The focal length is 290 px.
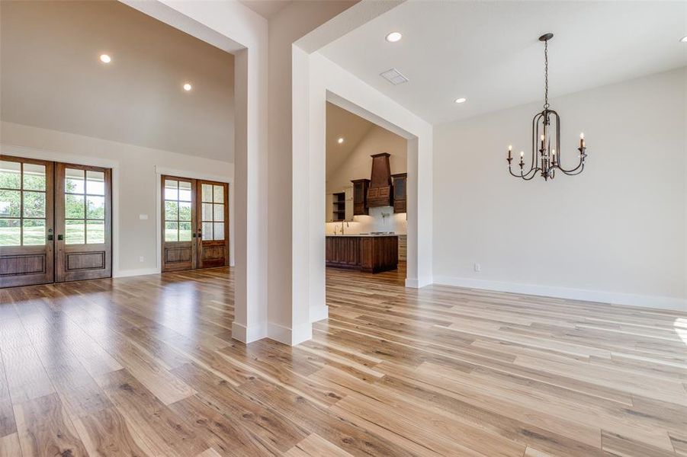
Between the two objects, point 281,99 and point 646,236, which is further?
point 646,236

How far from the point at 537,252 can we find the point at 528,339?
7.64ft

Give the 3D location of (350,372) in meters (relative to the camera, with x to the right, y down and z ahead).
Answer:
(0.05, 0.98, 1.99)

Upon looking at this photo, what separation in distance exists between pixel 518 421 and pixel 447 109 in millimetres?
4382

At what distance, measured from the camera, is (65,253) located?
18.6ft

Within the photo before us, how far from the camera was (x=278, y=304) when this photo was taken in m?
2.59

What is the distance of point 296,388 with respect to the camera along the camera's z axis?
1800 mm

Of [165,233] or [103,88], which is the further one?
[165,233]

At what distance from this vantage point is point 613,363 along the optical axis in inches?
84.7

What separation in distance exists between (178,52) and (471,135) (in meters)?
4.99

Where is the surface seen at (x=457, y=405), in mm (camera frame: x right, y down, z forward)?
(628, 981, 1628)

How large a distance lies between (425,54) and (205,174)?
6366mm

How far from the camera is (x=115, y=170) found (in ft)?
20.4

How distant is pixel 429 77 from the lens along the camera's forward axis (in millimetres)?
3658

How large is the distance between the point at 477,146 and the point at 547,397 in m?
4.20

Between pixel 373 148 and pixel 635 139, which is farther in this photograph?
pixel 373 148

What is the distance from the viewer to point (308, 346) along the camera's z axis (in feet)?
8.05

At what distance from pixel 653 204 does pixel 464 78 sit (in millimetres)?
2841

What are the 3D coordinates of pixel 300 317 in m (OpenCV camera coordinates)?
(-0.38, 0.77, 2.55)

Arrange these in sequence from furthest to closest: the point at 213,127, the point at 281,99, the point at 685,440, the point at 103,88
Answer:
the point at 213,127
the point at 103,88
the point at 281,99
the point at 685,440

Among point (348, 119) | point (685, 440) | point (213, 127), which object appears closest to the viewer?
point (685, 440)

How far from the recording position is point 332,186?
1058cm

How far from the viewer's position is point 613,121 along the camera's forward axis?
12.9ft
